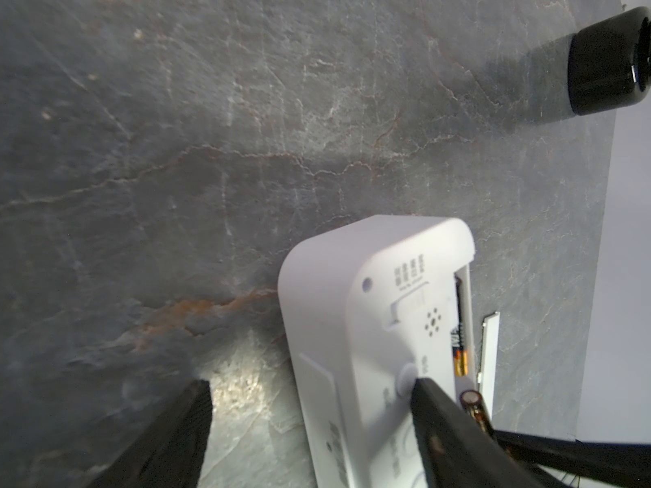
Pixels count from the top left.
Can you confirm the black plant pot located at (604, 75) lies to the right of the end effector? Yes
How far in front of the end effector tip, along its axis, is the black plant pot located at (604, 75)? 27.2 centimetres
